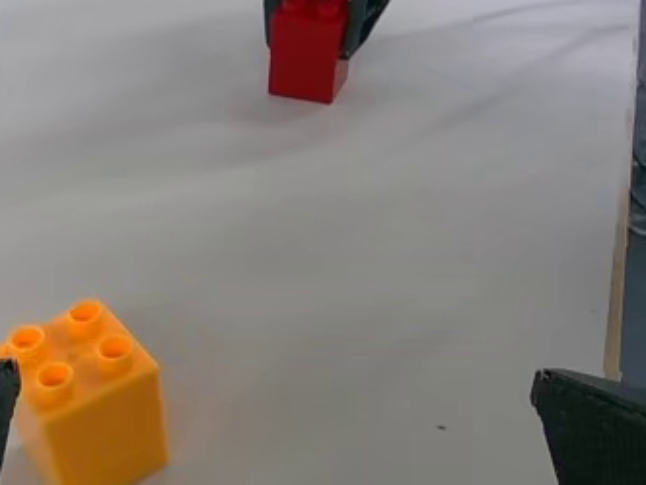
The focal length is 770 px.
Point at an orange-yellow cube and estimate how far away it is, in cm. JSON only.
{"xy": [92, 404], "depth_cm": 17.6}
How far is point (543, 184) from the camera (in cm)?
29.1
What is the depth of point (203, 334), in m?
0.24
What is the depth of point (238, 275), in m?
0.26
